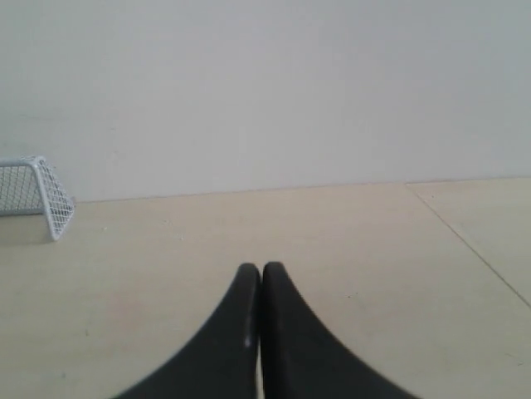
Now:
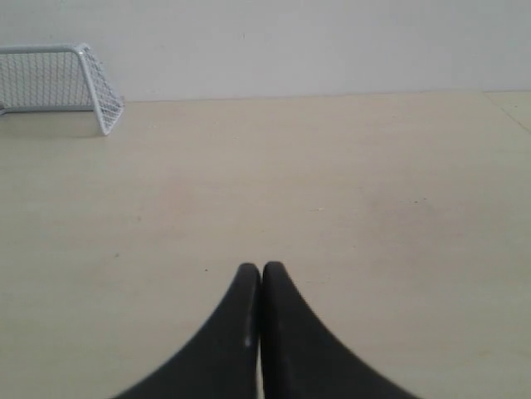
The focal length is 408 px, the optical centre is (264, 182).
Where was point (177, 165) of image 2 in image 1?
[128, 269]
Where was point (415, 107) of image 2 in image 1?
[348, 200]
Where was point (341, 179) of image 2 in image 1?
hidden
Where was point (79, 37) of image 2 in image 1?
[35, 147]
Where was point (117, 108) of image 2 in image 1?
[68, 211]
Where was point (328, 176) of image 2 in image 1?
hidden
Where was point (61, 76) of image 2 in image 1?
[13, 183]
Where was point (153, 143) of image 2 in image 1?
[105, 246]
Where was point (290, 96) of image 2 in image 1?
[237, 191]
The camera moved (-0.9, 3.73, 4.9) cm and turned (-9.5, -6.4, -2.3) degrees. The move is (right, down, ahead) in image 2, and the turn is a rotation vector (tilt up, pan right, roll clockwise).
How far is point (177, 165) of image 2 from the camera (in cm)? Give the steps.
Same point in image 1: (128, 269)
Lens distortion: small
Corrected for the turn = (128, 269) rotated by (9.5, 6.4, 2.3) degrees = (177, 194)
Disparity in y = 194 − 165 = 29 px
Pixels from centre = 194 − 182 = 12 px
Depth = (focal length × move down − pixels from centre × move ahead) ÷ disparity = (408 × 3.73 − 12 × 4.9) ÷ 29 = (1521.84 − 58.8) ÷ 29 = 1463.04 ÷ 29 = 50.4 cm
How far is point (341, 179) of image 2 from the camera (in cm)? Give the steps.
Same point in image 1: hidden, so can't triangulate
Estimated depth ≈ 47.3 cm
